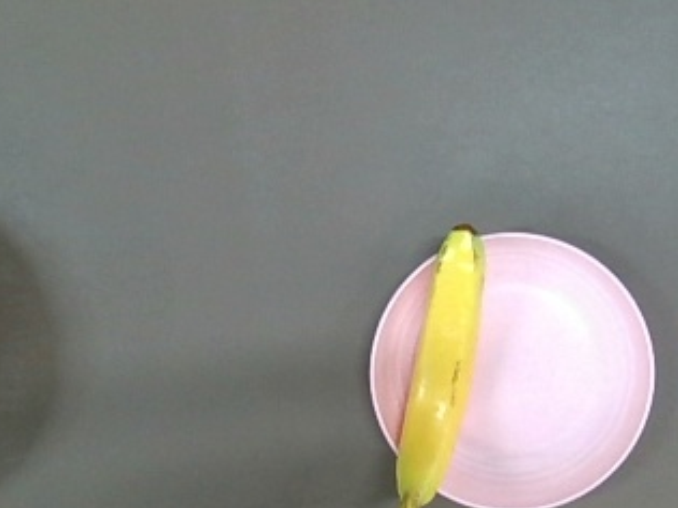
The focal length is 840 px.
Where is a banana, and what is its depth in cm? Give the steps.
Pixel: (442, 379)
Opposite edges: (414, 372), (469, 383)
Size in pixels = sqrt((469 - 414)^2 + (383 - 372)^2) = 56 px
Real size ≈ 3.8 cm
Distance from the camera = focal length * real size / size in pixels = 840 * 3.8 / 56 = 57.0 cm
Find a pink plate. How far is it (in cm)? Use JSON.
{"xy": [556, 418], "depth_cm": 59.5}
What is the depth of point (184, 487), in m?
0.622
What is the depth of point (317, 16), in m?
0.588
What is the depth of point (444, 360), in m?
0.556
